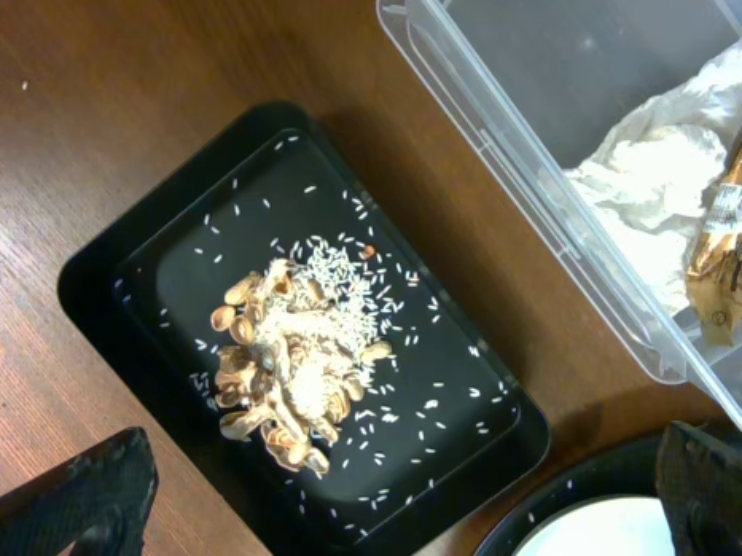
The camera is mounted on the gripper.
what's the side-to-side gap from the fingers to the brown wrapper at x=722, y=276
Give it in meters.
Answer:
right by 0.183 meters
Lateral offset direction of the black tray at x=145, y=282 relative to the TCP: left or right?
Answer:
left
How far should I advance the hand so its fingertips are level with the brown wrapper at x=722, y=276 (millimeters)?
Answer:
200 millimeters
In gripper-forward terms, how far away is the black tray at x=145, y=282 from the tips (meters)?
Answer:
0.229 meters
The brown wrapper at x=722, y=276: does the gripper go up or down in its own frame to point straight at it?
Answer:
down
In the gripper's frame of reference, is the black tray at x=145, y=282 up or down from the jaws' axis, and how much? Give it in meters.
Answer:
down by 0.084 meters
